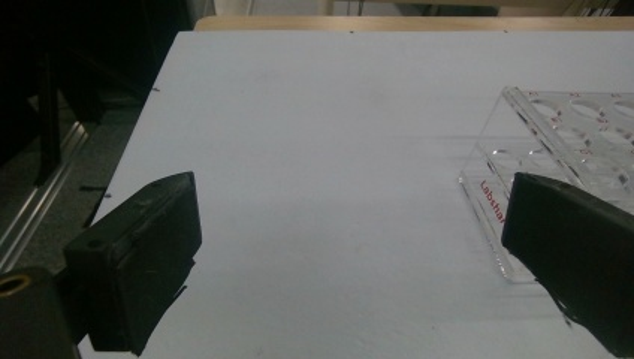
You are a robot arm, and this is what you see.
which one is more distant the point at 340,74 or the point at 213,102
the point at 340,74
How far apart are the point at 527,75 and the point at 213,102 in real space, point to point?
31.7 centimeters
If you stretched a string from the point at 317,105 straight to the point at 340,74, how long would it be?
5.9 centimeters
